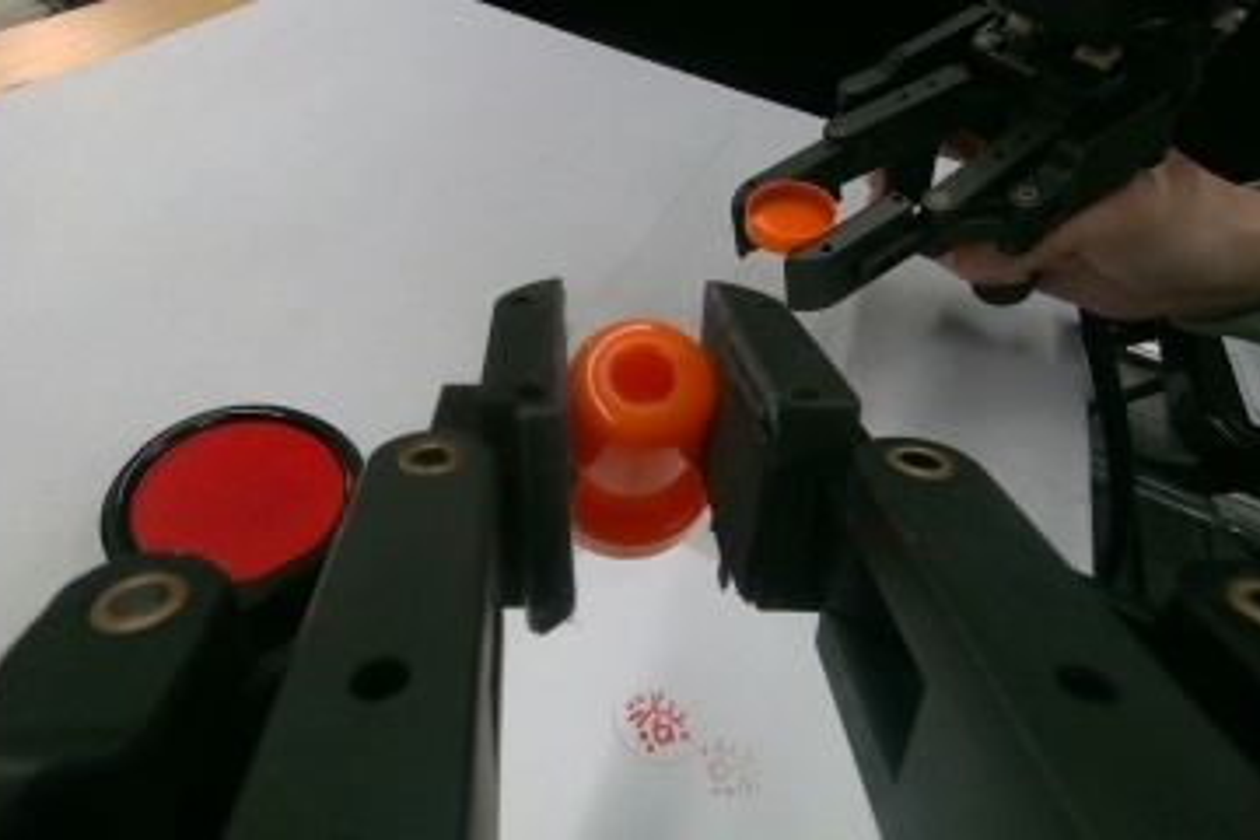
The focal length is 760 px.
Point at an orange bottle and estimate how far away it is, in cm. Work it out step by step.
Pixel: (638, 369)
Edge pixels: (644, 320), (644, 554)
Span in pixels = 554 - 320 = 234 px
Actual span ≈ 3.2 cm
Depth = focal length × actual span / span in pixels = 760 × 3.2 / 234 = 10.4 cm
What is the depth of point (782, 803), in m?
0.188
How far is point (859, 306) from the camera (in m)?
0.340
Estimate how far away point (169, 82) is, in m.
0.377
